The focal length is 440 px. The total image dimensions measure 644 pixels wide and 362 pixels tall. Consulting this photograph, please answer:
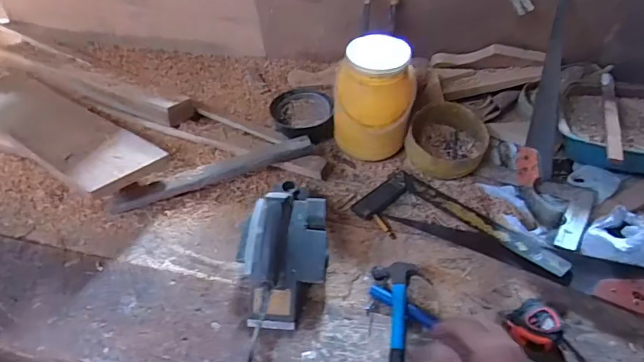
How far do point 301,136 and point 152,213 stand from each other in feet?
1.126

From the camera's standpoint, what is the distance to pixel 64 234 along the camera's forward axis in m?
0.870

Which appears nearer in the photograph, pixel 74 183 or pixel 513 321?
pixel 513 321

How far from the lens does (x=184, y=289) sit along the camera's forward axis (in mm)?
770

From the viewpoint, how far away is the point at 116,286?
0.778 metres

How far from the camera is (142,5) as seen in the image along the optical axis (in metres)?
1.243

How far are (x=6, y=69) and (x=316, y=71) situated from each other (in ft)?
2.782

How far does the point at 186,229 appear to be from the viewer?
861 mm

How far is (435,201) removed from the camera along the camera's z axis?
0.876 meters

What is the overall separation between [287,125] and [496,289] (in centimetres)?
52.2

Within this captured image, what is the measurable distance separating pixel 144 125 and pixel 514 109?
85.3 centimetres

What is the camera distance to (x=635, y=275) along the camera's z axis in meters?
0.714

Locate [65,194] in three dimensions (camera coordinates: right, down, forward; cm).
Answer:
(-53.8, 2.9, 92.0)

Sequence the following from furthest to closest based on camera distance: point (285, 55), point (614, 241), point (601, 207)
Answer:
1. point (285, 55)
2. point (601, 207)
3. point (614, 241)

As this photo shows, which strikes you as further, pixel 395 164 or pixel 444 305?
pixel 395 164

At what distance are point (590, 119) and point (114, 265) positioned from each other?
3.168 feet

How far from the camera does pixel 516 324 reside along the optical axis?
666 mm

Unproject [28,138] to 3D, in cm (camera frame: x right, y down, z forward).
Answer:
(-59.4, -8.6, 89.0)

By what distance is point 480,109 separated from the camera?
1011mm

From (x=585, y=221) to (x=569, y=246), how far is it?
0.214 ft

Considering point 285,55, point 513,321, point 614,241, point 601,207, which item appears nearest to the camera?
point 513,321

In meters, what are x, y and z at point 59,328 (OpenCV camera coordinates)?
(-0.438, 0.246, 0.735)

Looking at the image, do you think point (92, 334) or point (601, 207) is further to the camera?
point (601, 207)
